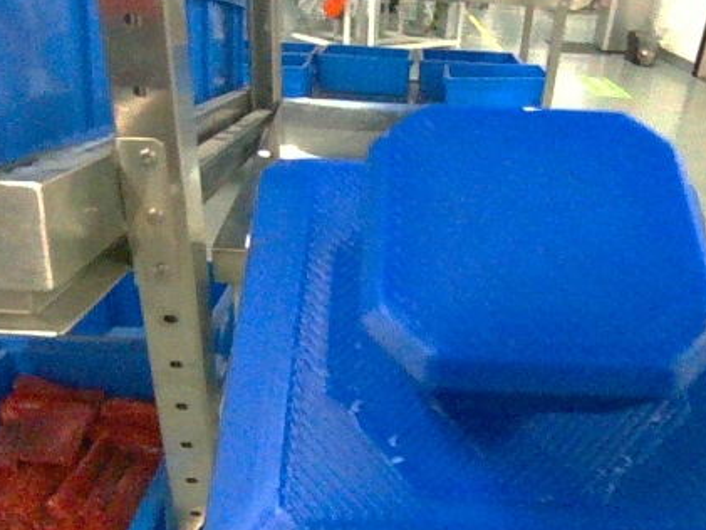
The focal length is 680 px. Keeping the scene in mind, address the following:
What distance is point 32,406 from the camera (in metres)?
1.034

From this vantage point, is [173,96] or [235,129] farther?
[235,129]

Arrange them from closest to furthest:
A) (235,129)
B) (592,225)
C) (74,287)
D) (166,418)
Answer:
(592,225)
(74,287)
(166,418)
(235,129)

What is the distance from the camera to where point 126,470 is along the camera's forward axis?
3.094 feet

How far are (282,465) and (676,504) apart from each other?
0.116ft

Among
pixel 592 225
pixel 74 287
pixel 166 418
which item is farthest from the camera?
pixel 166 418

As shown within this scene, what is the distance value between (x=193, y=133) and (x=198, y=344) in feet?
0.624

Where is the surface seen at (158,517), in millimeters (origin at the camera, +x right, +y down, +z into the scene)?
(-215, 280, 739)

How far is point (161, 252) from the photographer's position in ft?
1.908

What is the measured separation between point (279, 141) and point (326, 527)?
963 millimetres

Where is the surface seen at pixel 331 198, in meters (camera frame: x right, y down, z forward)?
(-0.002, -0.007, 0.073)

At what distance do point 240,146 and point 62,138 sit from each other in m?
0.263

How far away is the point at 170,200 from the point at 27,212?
0.146 m

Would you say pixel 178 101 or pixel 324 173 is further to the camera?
pixel 178 101

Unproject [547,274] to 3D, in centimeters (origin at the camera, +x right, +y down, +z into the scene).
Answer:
(1.7, 0.1, 5.8)

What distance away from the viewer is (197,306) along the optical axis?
23.97 inches

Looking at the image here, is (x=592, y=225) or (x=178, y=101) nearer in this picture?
(x=592, y=225)

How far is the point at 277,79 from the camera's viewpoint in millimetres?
1176

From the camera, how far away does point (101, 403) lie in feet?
3.458

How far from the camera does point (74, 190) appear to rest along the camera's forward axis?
473 mm

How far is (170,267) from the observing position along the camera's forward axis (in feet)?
1.934

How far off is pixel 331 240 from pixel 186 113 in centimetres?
51.8

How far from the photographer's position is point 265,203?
0.238 feet
